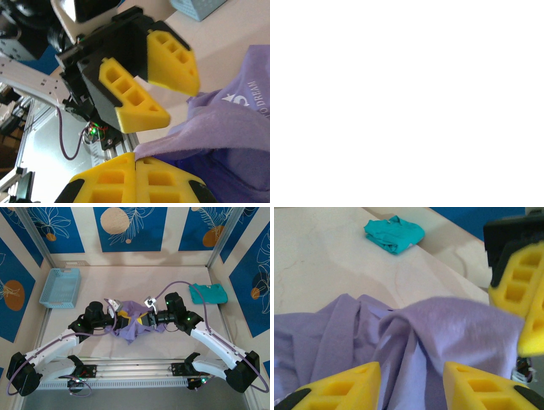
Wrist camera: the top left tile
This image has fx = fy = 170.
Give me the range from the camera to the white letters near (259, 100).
Around 24.3 centimetres.
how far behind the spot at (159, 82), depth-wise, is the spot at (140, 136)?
Around 24.5 centimetres.
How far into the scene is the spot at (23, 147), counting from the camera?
Around 79.7 centimetres.
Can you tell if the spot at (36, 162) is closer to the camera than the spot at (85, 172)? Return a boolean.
False
